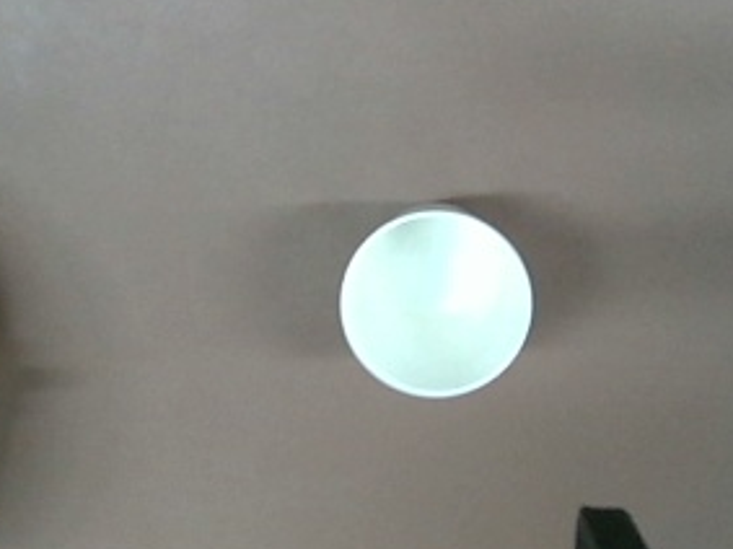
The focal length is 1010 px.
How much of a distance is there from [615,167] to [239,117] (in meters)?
0.18

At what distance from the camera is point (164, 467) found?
20.62 inches

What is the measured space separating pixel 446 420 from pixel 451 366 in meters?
0.10

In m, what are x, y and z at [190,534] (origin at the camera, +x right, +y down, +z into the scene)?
(-0.092, 0.134, 0.532)

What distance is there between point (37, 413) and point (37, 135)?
0.14 metres

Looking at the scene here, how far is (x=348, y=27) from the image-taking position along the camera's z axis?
466mm

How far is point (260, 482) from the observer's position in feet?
1.72

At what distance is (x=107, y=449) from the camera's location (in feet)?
1.72

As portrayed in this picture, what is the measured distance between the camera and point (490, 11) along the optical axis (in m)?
0.46

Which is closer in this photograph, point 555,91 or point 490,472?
point 555,91

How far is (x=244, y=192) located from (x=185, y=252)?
0.04m

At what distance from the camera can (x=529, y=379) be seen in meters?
0.50

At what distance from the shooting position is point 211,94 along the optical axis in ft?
1.56

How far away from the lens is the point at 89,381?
51.6cm

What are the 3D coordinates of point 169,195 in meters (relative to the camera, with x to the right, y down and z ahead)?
(-0.097, -0.039, 0.490)

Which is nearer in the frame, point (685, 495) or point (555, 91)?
point (555, 91)

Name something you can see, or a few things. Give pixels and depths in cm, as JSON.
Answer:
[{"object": "cup", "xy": [436, 304], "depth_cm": 42.0}]
